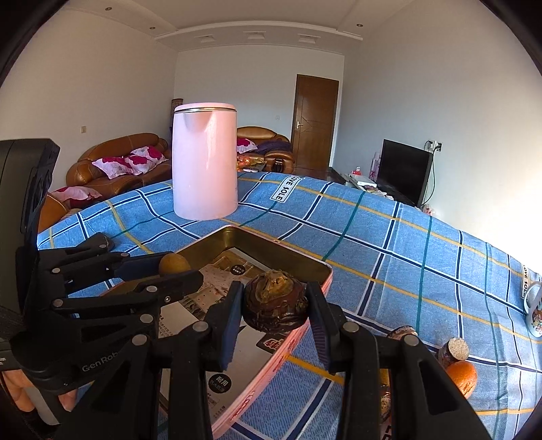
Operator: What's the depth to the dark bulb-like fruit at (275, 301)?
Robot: It's 10.2 centimeters away.
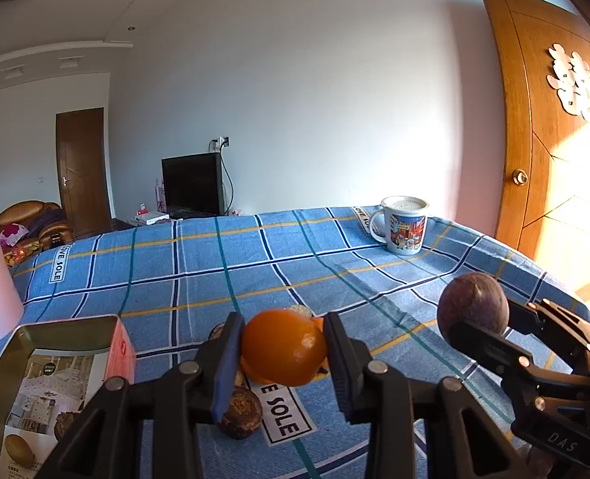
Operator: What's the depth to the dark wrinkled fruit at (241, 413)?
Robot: It's 13.9 centimeters away.
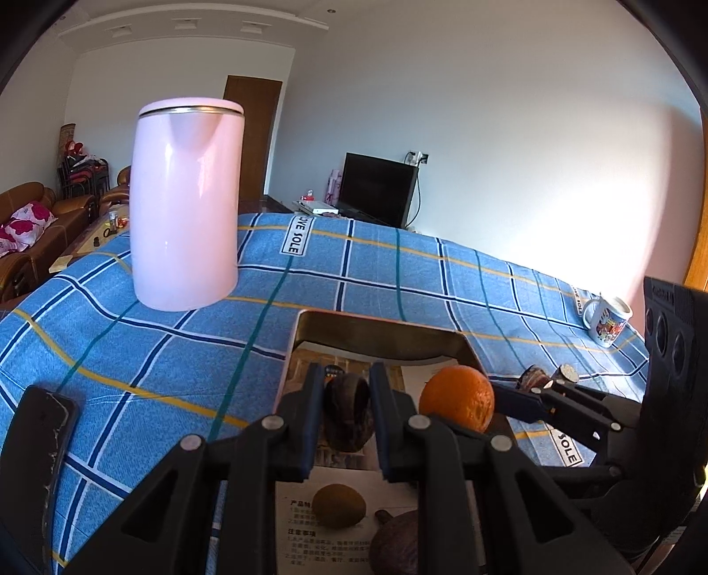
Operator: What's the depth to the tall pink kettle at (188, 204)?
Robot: It's 20.9 centimeters away.
